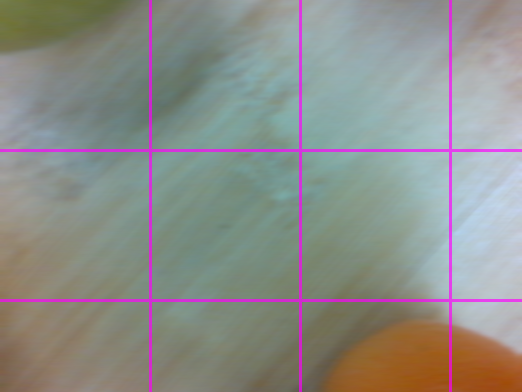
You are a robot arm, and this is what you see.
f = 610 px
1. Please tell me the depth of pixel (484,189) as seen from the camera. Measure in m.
0.164
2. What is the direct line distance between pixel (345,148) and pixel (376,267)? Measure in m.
0.032
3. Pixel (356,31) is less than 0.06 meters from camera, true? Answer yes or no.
no
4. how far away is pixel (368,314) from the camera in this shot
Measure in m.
0.162
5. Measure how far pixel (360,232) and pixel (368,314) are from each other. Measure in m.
0.022
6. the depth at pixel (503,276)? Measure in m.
0.167
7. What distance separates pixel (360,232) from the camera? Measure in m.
0.159
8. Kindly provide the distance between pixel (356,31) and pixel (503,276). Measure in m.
0.076
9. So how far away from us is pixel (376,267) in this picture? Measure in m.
0.161
